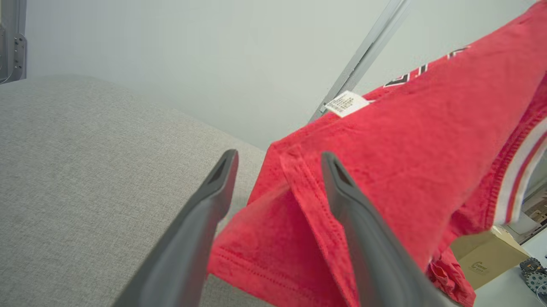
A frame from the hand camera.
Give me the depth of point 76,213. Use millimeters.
Its depth is about 199 millimeters.
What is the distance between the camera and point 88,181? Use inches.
Roughly 9.1 inches.
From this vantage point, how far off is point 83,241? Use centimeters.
Point 83,241 sits about 18.6 centimeters away.
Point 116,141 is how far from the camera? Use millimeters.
Roughly 295 millimeters.
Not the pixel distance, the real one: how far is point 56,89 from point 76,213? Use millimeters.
Estimated: 252 millimeters.
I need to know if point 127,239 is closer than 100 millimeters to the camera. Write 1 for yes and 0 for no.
0
